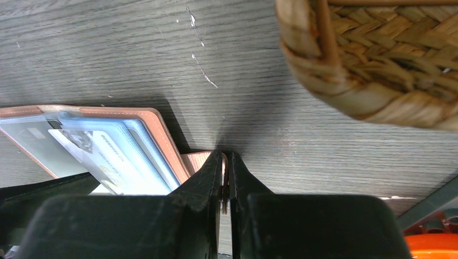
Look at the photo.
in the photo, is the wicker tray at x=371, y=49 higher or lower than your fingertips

higher

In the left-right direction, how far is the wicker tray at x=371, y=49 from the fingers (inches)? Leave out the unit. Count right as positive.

1.5

